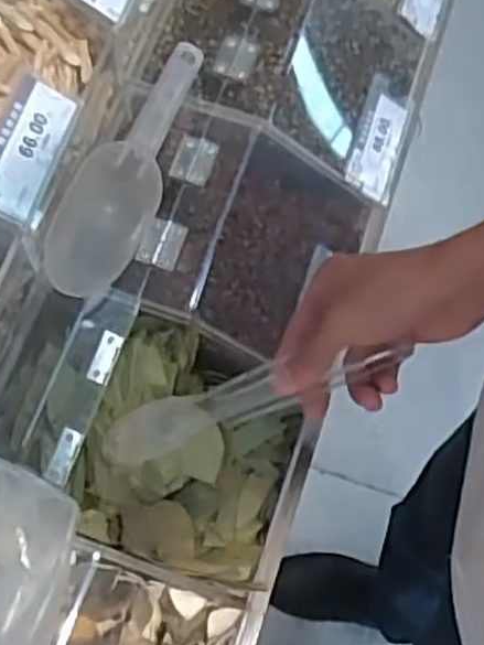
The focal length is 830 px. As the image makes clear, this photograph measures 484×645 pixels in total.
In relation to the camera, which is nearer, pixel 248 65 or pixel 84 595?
pixel 84 595

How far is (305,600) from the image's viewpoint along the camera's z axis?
131.4 centimetres

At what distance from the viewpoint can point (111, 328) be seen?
0.599 metres

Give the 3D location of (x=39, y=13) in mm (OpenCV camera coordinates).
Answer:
(-139, -211, 575)

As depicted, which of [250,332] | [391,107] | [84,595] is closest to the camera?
[84,595]

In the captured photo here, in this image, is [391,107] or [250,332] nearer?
[250,332]

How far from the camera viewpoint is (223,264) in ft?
2.107

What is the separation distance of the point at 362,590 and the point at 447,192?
0.856 m

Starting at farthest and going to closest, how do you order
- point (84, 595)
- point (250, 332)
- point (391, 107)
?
point (391, 107), point (250, 332), point (84, 595)

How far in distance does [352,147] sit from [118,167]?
0.202 meters

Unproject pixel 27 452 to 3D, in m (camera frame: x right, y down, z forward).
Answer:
(-0.153, 0.093, 0.585)

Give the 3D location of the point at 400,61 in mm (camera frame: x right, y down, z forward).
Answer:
(137, -225, 728)

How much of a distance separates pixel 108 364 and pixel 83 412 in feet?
0.202

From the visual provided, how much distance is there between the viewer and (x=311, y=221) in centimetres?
68.6

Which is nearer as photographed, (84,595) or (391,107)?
(84,595)

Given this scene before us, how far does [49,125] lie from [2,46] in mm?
77

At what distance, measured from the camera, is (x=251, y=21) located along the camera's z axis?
67.4cm

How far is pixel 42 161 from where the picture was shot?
54.5 centimetres

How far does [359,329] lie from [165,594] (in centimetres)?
23.7

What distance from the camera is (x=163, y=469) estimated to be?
525 millimetres

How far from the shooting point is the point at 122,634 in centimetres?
53.7

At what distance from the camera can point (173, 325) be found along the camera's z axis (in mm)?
587

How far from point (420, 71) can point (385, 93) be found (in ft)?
0.168
